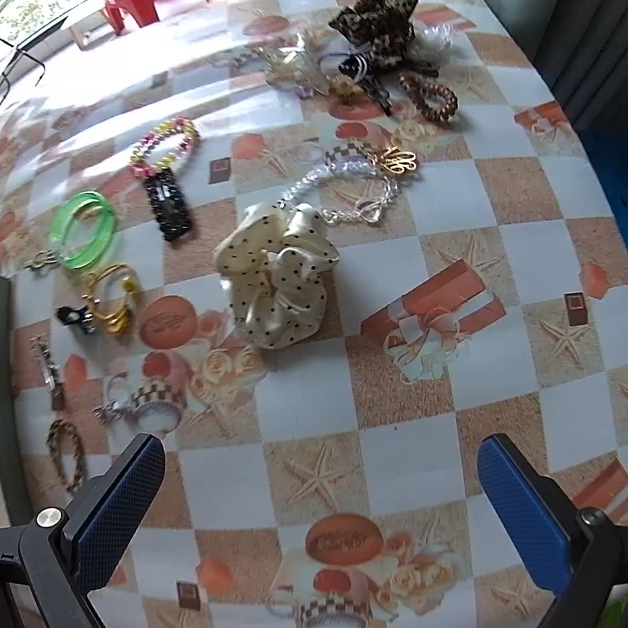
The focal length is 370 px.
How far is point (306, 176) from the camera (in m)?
0.275
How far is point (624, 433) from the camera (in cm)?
20.9
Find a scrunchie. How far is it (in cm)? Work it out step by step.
Position in the image: (270, 262)
Endpoints: (257, 204), (304, 338)
Size in the image = sqrt((304 - 257)^2 + (338 - 204)^2) = 142 px
Physical size ≈ 9.3 cm
Depth = focal length * physical size / size in the image = 370 * 9.3 / 142 = 24.2 cm
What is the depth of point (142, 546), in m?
0.237
